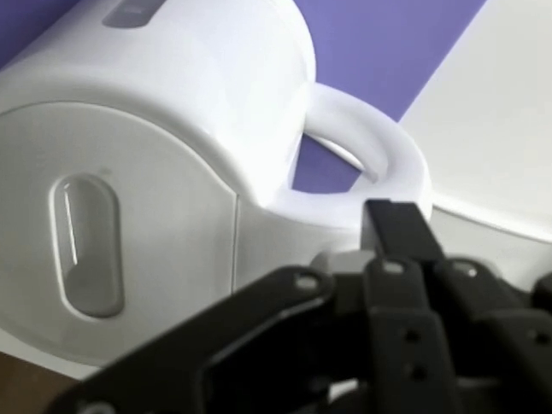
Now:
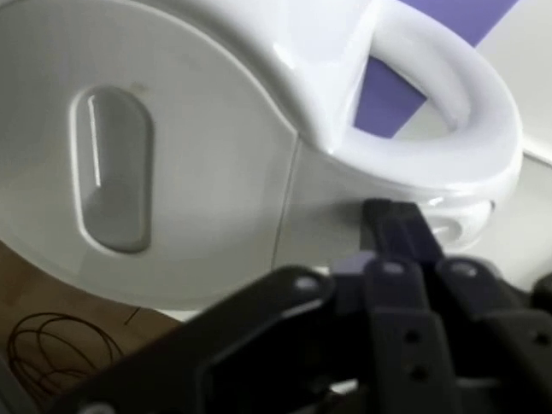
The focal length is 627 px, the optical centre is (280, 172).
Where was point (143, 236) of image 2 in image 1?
[118, 299]
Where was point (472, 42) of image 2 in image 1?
[392, 116]
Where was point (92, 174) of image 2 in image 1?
[70, 251]
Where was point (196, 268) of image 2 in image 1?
[163, 325]
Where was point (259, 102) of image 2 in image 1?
[203, 176]
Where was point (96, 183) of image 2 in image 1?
[74, 259]
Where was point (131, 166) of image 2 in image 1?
[102, 240]
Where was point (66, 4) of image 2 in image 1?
[44, 112]
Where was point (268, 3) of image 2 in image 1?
[205, 99]
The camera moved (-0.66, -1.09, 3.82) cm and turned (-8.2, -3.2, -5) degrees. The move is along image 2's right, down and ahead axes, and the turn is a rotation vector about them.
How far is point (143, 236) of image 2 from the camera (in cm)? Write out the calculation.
In image 1: (118, 299)
Lens distortion: small
Without the rotation = (118, 299) rotated by (8.2, 3.2, 5) degrees = (151, 194)
Disparity in y = 194 − 236 = -42 px
Pixels from centre = 194 − 172 = 22 px
Depth = (focal length × move down − pixels from centre × move ahead) ÷ disparity = (627 × (-1.09) − 22 × 3.82) ÷ (-42) = (-683.43 − 84.04) ÷ (-42) = -767.47 ÷ (-42) = 18.3 cm
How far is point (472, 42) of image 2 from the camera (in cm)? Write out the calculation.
In image 1: (392, 116)
Lens distortion: small
Without the rotation = (392, 116) rotated by (8.2, 3.2, 5) degrees = (440, 35)
Disparity in x = 440 − 472 = -32 px
Pixels from centre = 440 − 280 = 160 px
Depth = (focal length × move right − pixels from centre × move ahead) ÷ disparity = (627 × (-0.66) − 160 × 3.82) ÷ (-32) = (-413.82 − 611.2) ÷ (-32) = -1025.02 ÷ (-32) = 32.0 cm
